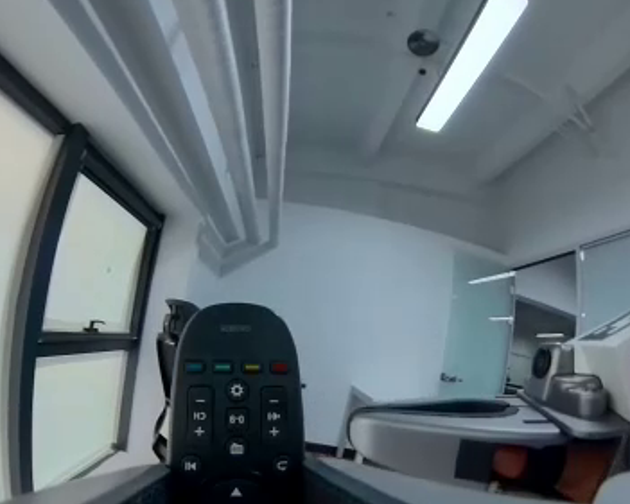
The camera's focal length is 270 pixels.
what depth is the point at [79, 393] at
Report lengths in m.
0.89
The point at [370, 185] vs the slim black plastic remote control @ [234, 460]: is the first one nearer the camera?
no
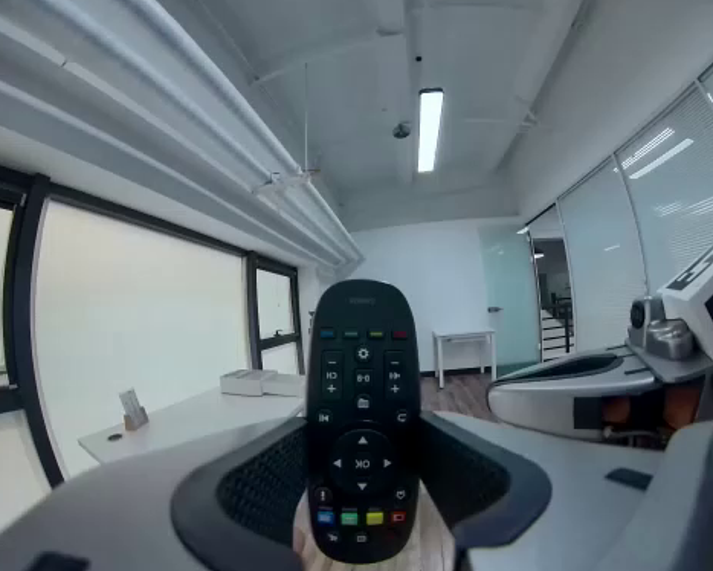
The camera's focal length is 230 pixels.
what depth is the point at [467, 278] at
Report lengths in m.
3.32
The point at [403, 141] vs the point at [431, 325]: is the first one nearer the camera?
yes
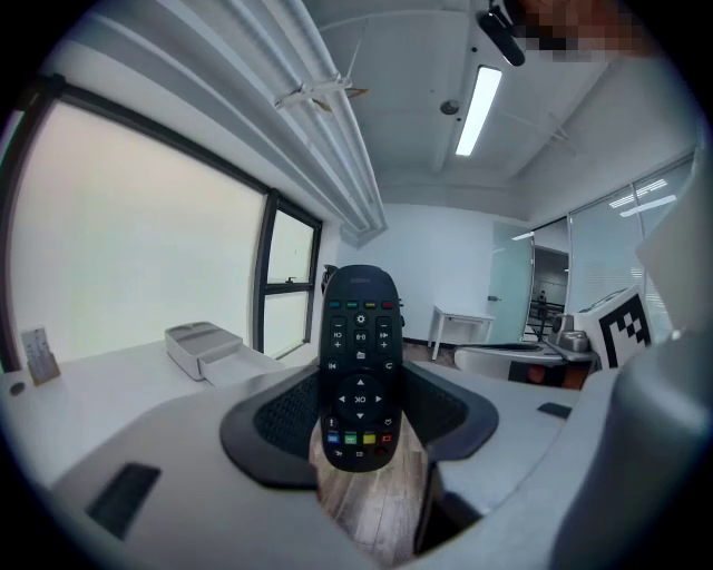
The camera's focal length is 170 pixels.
what depth is the point at [218, 202] at
Report lengths in m.
0.88
The black remote control @ [360, 367] vs the point at [383, 148]: is the first one nearer the camera?
yes
